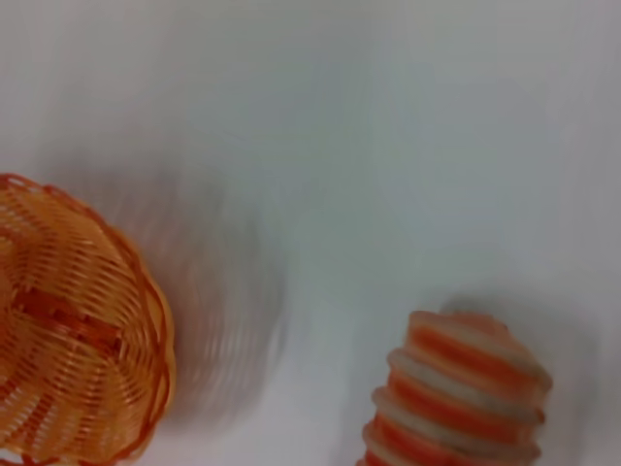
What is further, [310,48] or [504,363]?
[310,48]

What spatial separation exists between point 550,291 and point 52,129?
29.5 centimetres

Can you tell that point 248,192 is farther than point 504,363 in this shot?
Yes

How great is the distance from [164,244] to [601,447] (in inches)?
8.77

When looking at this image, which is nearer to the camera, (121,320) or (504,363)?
(504,363)

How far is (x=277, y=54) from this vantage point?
0.30 meters

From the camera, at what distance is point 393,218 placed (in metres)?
0.27

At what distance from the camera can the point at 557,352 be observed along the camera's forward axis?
0.23m

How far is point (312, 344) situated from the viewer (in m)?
0.27

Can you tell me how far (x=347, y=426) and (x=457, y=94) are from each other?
6.11 inches

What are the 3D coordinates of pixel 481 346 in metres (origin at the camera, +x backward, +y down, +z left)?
(-0.201, 0.038, -0.056)

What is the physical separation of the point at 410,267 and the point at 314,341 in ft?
0.19

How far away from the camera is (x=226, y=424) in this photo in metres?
0.29

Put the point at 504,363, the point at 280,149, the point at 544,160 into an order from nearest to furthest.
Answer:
the point at 504,363
the point at 544,160
the point at 280,149

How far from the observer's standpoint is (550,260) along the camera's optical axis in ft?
0.78

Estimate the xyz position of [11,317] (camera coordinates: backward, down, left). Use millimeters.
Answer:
(-337, 47, 173)

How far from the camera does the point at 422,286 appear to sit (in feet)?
0.84

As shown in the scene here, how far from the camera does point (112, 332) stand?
314mm

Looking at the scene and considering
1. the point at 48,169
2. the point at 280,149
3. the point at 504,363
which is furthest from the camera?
the point at 48,169

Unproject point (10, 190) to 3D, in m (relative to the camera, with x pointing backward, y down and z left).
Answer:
(-0.327, -0.024, 0.169)

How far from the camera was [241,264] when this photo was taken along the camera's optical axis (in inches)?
11.60

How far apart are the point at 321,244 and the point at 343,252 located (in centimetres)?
1.2

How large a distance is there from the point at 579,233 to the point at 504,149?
46 mm
